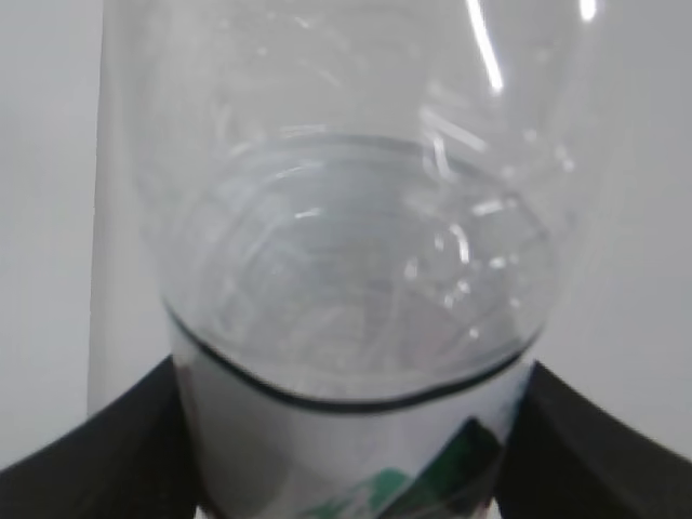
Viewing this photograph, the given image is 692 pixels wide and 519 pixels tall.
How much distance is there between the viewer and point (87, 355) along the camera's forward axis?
445 millimetres

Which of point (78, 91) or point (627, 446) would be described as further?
point (78, 91)

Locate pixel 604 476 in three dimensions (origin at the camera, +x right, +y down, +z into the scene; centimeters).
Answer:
(3.3, 3.0, 6.9)

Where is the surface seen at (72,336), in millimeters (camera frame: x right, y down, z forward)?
(-226, 79, 439)

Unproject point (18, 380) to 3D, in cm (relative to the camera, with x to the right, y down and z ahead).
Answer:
(-23.5, 9.9, 38.2)

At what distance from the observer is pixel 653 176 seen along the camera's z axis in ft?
1.067

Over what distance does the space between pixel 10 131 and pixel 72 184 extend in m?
0.070

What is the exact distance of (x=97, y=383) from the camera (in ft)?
1.394

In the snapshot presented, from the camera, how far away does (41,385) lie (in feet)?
1.314

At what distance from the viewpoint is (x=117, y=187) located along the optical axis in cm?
45.0

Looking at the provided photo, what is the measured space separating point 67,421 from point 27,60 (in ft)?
0.966

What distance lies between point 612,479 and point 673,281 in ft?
0.955

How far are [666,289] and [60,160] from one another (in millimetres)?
467

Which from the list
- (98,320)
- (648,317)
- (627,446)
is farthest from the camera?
(98,320)

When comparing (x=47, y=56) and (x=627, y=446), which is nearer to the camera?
(x=627, y=446)

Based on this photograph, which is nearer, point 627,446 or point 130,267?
point 627,446

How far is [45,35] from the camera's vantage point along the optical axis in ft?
1.528

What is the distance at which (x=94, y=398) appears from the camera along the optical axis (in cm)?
42.2

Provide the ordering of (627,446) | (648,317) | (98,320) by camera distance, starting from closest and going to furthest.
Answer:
(627,446), (648,317), (98,320)

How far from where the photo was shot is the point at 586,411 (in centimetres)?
8.2

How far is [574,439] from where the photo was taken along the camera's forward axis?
7.6 centimetres

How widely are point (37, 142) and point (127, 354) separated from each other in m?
0.188

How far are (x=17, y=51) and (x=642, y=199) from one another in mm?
476
